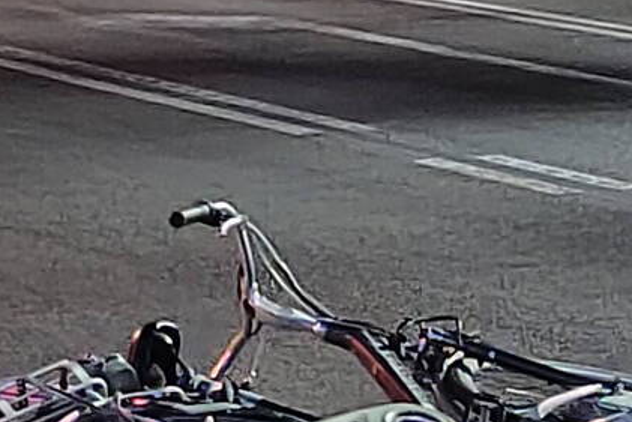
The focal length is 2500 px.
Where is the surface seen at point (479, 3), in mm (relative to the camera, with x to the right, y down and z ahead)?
(1114, -1408, 17140)

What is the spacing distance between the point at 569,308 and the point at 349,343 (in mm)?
1907

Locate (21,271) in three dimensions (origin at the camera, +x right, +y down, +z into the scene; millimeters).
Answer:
(-1044, 213, 8875)

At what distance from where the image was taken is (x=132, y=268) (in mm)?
8933

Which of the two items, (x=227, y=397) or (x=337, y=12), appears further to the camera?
(x=337, y=12)

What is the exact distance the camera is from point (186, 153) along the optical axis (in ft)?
37.1

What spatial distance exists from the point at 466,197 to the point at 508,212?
0.35 meters

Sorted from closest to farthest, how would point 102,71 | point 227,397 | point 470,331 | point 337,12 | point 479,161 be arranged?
1. point 227,397
2. point 470,331
3. point 479,161
4. point 102,71
5. point 337,12

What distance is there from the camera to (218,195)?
406 inches

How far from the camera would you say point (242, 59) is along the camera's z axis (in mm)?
14303

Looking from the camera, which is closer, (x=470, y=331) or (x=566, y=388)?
(x=566, y=388)

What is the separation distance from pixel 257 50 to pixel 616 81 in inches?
88.5

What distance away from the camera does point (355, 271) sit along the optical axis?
29.3ft

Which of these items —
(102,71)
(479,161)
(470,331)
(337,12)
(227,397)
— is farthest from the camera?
(337,12)

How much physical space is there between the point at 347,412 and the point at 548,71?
7.63 metres

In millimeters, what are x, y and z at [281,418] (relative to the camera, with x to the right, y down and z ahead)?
(-85, 509, 6139)

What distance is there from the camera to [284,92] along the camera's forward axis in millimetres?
13097

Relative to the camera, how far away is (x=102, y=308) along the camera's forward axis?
326 inches

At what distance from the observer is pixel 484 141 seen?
11.7 meters

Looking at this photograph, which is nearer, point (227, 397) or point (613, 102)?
point (227, 397)

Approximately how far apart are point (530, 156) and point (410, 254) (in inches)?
86.6

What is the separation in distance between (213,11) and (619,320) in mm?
8744

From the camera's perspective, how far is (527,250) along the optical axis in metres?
9.30
